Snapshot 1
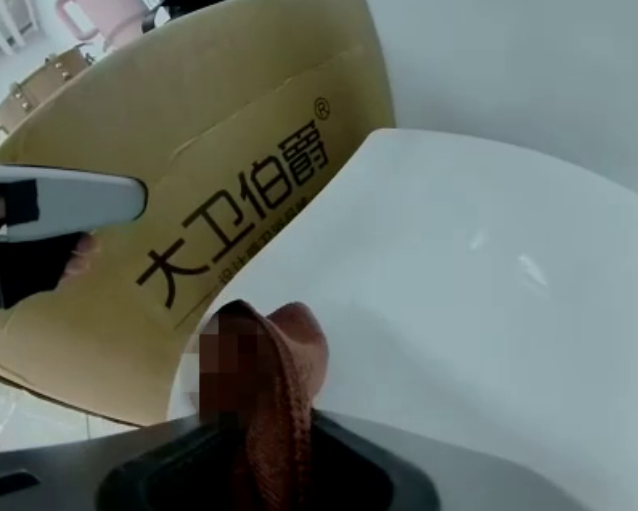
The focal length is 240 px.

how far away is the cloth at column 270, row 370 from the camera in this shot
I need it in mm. About 89 millimetres.
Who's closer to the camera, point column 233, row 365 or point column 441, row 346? Point column 233, row 365.
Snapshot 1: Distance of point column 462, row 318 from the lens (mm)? About 149 millimetres.
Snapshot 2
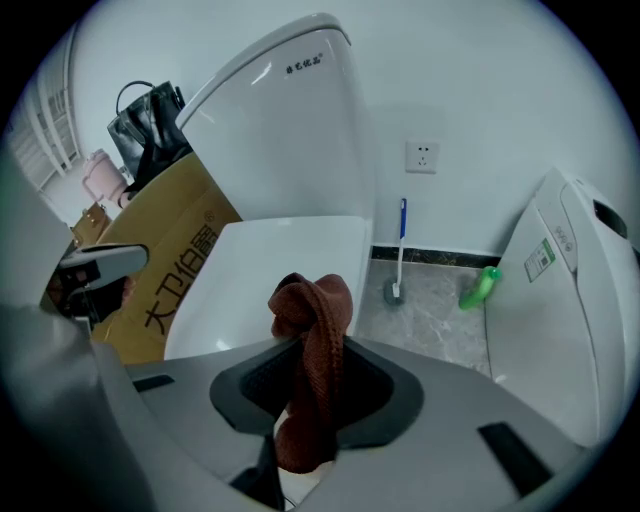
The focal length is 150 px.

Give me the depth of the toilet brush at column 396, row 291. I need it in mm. About 523 millimetres.
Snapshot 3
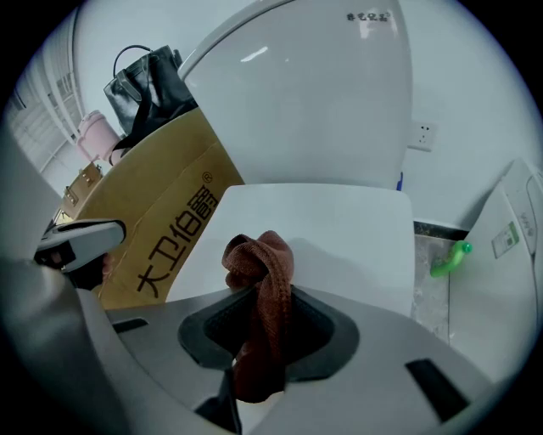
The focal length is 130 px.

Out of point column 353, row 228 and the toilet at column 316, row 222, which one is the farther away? The toilet at column 316, row 222.
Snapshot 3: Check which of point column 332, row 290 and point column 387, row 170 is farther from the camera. Point column 387, row 170.
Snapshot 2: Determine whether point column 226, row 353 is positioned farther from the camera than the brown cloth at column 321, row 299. No.
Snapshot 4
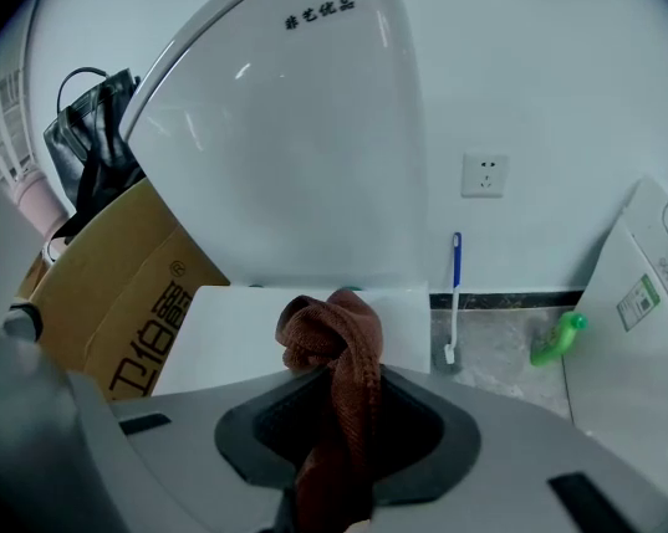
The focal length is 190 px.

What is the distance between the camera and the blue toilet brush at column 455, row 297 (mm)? About 398 millimetres.
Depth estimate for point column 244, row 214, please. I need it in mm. About 199 millimetres.
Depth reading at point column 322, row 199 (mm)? About 160 millimetres.
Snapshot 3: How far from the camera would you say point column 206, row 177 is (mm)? About 346 millimetres.
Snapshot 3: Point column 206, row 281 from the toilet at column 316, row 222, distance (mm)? About 202 millimetres.
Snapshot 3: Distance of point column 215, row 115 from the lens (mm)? About 197 millimetres.
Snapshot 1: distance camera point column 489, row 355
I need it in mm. About 130 millimetres.
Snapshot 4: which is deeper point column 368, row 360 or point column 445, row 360 Point column 445, row 360.
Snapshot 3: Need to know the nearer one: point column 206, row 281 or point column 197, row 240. Point column 206, row 281.
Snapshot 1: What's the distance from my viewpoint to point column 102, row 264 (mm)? About 203 millimetres.
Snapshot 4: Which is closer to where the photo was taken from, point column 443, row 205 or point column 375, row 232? Point column 375, row 232.
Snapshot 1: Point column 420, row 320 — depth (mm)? About 159 millimetres.
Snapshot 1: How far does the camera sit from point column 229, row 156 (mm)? About 280 millimetres.
